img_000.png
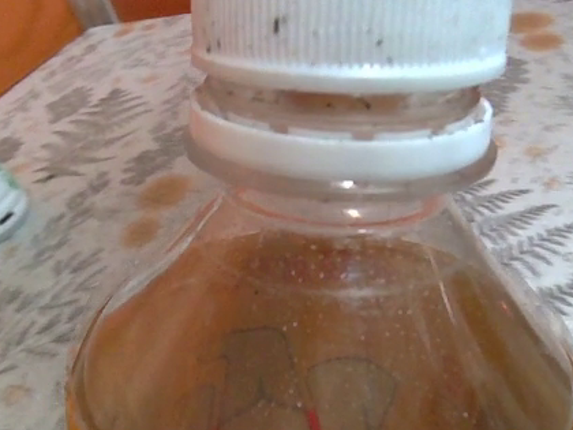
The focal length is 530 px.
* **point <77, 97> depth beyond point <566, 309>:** 334 mm.
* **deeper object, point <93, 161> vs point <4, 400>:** Point <93, 161>.
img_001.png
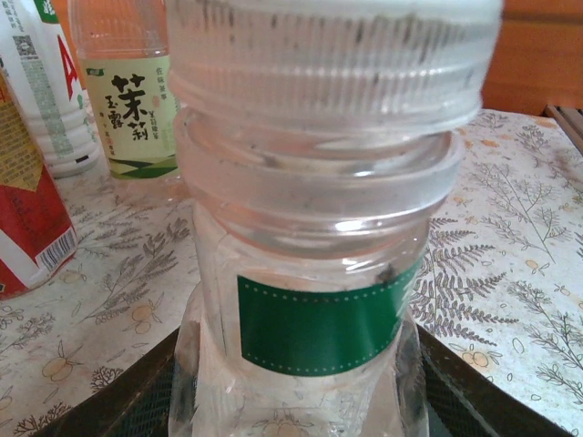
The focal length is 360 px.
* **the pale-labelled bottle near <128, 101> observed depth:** 240 mm.
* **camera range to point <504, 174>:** 369 mm.
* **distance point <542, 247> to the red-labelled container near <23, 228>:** 350 mm.
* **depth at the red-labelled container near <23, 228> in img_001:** 197 mm.
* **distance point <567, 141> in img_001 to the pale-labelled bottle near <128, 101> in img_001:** 513 mm.
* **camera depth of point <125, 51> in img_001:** 225 mm.
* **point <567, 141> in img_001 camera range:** 453 mm.
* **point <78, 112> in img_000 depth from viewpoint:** 529 mm.
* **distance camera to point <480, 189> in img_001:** 340 mm.
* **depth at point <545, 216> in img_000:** 269 mm.
